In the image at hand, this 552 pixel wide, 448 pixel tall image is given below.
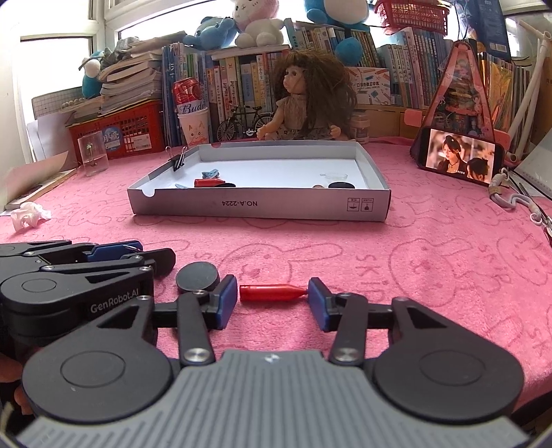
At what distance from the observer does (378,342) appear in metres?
0.125

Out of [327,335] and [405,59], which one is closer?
[327,335]

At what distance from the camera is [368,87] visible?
0.545 metres

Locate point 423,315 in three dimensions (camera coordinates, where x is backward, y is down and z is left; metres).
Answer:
(-0.072, 0.032, -0.051)

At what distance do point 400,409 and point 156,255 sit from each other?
7.25 inches

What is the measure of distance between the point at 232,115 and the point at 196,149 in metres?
0.223

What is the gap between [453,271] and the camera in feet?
0.570

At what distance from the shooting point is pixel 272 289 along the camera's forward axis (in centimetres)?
16.2

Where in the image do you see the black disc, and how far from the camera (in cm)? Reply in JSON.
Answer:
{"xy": [197, 276], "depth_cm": 18.6}

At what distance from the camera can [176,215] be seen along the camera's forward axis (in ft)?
0.939

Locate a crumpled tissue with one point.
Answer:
(29, 214)

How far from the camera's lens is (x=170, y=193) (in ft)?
0.889

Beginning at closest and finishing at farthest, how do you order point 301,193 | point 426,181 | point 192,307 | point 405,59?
point 192,307
point 301,193
point 426,181
point 405,59

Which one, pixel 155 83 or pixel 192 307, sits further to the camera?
pixel 155 83

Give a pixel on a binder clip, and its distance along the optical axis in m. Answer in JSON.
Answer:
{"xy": [178, 160], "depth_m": 0.396}

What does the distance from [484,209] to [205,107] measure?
0.623 meters

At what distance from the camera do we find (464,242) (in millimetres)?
204

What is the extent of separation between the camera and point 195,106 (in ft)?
1.835

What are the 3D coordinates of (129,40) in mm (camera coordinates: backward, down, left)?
(-615, -613, 491)

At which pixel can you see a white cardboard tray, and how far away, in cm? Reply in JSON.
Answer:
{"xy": [259, 205], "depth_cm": 26.1}

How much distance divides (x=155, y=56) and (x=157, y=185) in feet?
1.587
